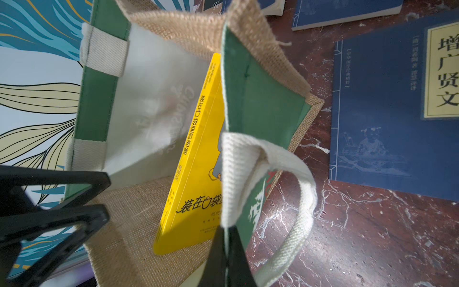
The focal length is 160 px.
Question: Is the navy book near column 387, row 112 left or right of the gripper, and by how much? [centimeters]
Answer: right 20

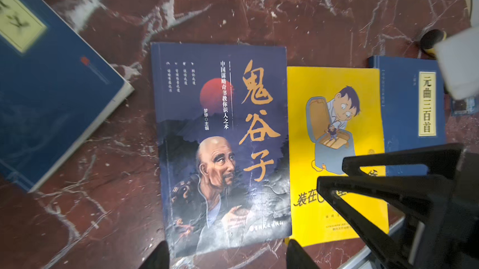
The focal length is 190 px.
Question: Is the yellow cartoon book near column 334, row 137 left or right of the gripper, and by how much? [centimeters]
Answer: right 14

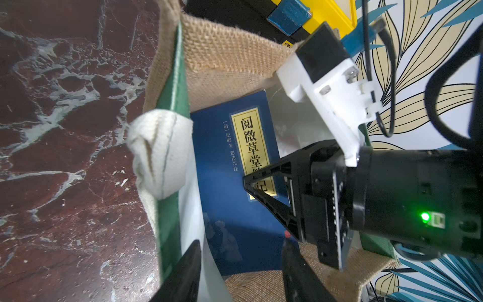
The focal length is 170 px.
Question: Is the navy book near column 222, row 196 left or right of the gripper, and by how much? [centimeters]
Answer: left 2

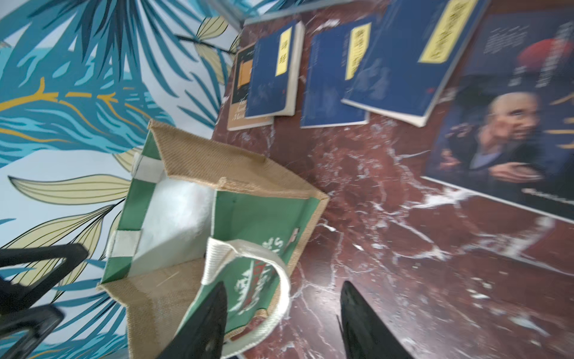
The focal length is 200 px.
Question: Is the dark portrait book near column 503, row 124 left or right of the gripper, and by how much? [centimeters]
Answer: right 27

